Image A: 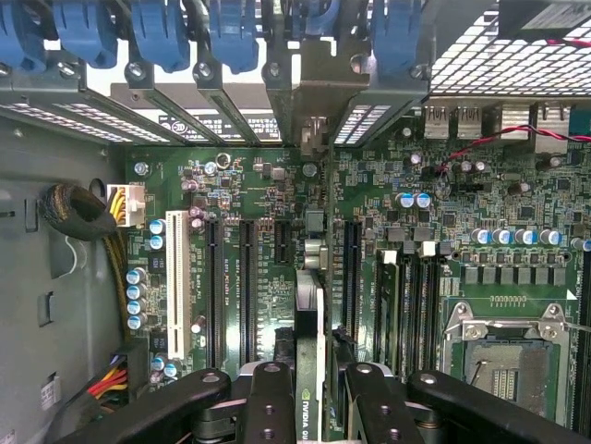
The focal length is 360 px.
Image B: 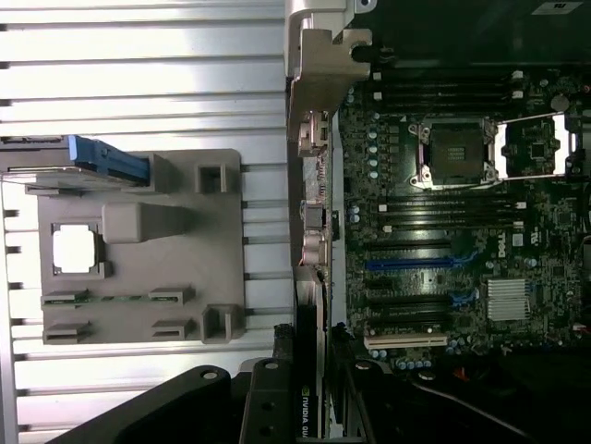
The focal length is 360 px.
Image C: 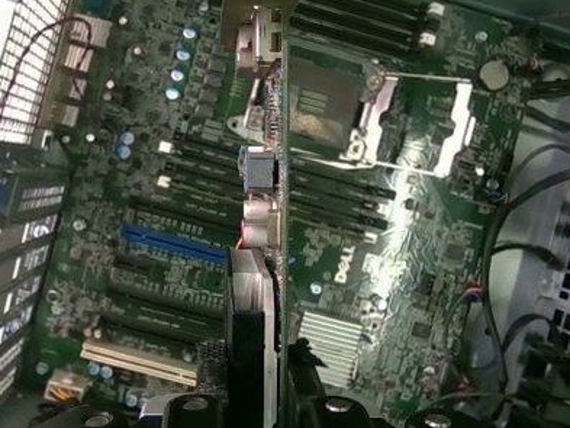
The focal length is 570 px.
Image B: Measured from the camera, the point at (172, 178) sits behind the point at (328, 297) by 0.255 metres.
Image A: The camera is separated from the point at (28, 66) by 0.101 metres.
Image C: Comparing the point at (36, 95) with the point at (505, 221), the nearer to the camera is the point at (36, 95).
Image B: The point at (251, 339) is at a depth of 0.407 metres.
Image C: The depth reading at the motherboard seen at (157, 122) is 0.372 metres.
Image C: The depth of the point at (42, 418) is 0.338 metres.
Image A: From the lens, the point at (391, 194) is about 0.214 metres away.
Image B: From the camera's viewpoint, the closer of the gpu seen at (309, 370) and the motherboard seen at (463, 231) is the gpu.
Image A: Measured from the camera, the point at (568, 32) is 0.084 metres away.
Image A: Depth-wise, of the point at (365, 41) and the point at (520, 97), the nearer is the point at (365, 41).
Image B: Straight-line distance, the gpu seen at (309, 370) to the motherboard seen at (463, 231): 0.314 metres.
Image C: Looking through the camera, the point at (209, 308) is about 0.386 metres away.
